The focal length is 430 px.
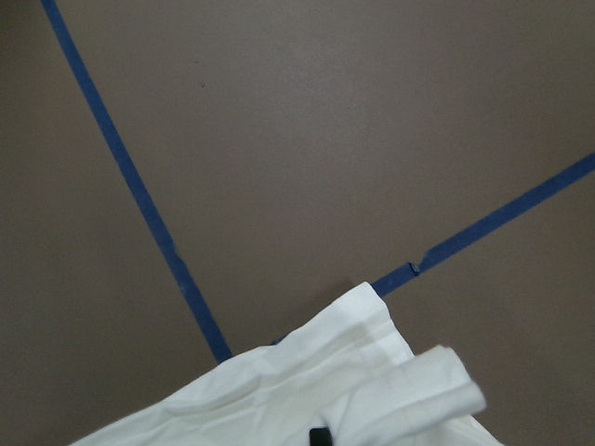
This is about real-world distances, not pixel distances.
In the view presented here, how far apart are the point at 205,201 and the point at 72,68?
15.4 cm

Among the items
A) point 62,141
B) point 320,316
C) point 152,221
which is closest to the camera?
point 320,316

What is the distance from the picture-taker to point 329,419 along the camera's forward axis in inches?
7.98

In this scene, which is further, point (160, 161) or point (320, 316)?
point (160, 161)

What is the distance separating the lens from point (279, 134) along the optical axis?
0.965 feet

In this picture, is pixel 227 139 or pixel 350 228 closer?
pixel 350 228

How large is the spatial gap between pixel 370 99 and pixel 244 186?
105 mm

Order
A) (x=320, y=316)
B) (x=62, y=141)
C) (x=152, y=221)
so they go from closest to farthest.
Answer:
(x=320, y=316)
(x=152, y=221)
(x=62, y=141)

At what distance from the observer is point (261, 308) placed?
0.857 feet

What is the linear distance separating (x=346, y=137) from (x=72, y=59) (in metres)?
0.217

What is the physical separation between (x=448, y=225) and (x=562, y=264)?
0.069 meters

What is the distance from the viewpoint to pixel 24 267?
0.281 m

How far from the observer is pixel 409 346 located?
24.8cm

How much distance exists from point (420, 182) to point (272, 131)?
0.105m

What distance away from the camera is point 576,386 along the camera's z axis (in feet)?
0.777

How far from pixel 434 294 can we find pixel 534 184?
0.095 meters

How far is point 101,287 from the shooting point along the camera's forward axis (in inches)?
10.74

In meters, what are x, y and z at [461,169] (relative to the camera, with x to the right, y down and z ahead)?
(0.105, -0.033, 0.276)

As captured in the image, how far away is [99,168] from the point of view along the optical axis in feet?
0.977

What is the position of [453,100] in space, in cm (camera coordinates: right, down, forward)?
(10.4, -8.2, 29.0)

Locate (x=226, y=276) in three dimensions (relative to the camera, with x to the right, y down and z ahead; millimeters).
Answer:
(-45, 34, 269)

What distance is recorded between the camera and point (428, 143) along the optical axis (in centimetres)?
28.3

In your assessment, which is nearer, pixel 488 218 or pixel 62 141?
pixel 488 218
